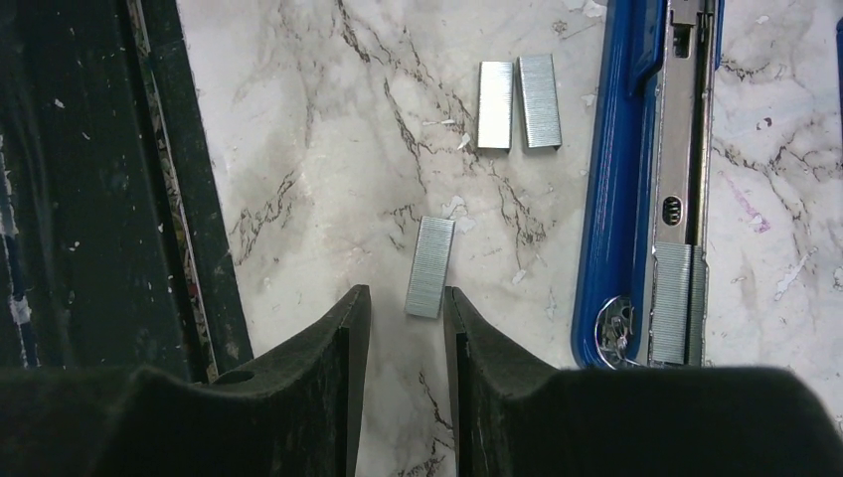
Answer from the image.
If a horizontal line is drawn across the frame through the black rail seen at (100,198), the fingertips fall below it.
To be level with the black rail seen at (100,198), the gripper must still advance 1.7 in.
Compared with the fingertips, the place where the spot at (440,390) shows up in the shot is lower.
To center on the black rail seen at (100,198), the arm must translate left.
